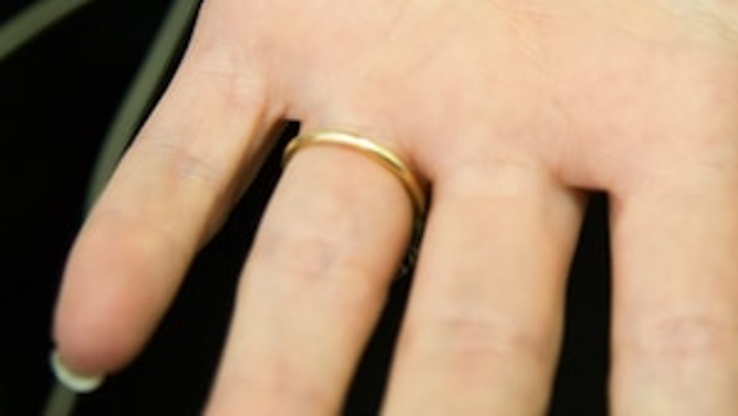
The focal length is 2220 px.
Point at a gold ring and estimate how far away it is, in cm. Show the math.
Position in the image: (377, 157)
Edge pixels: (303, 132), (429, 199)
Size in the image = sqrt((429 - 303)**2 + (199 - 132)**2) = 143 px
True size ~ 1.9 cm
Distance from the camera = focal length * true size / size in the image = 2220 * 1.9 / 143 = 29.5 cm
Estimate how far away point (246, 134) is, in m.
0.30
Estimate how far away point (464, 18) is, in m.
0.31
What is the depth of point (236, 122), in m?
0.30
